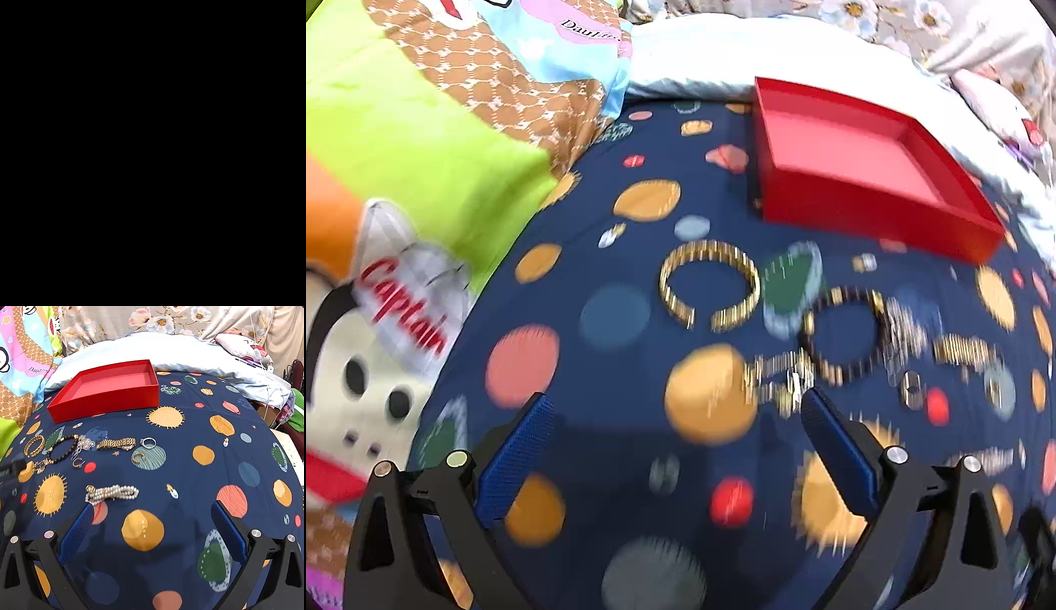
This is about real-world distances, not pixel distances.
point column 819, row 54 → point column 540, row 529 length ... 35 inches
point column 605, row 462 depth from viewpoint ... 5 inches
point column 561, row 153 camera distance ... 10 inches
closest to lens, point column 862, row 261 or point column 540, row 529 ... point column 540, row 529
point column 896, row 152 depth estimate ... 12 inches
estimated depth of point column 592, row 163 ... 11 inches
